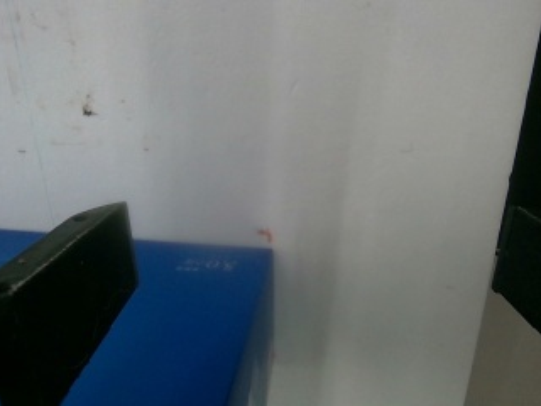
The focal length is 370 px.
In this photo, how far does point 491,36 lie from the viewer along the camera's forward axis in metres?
0.190

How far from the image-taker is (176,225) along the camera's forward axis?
0.249 meters

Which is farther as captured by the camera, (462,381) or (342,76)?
(462,381)

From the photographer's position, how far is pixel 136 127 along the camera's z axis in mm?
231

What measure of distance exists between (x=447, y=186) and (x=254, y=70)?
133mm

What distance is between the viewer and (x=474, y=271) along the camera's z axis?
0.762ft

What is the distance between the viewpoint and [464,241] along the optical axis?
0.744 ft

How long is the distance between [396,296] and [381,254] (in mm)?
33

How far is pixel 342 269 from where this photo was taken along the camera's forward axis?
244 mm

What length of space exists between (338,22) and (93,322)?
7.37 inches

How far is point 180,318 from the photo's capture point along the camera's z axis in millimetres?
174

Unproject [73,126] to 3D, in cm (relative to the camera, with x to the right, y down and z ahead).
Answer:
(-12.6, -4.9, 23.6)

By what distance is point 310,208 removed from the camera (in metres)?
0.233

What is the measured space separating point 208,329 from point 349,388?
16.0cm

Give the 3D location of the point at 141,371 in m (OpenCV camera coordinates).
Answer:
(-0.050, 0.066, 0.143)

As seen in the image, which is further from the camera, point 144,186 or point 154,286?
point 144,186

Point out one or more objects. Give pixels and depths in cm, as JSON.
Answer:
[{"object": "box", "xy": [173, 337], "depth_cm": 16.1}]

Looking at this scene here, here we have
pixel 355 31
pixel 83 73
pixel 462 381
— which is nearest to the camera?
pixel 355 31
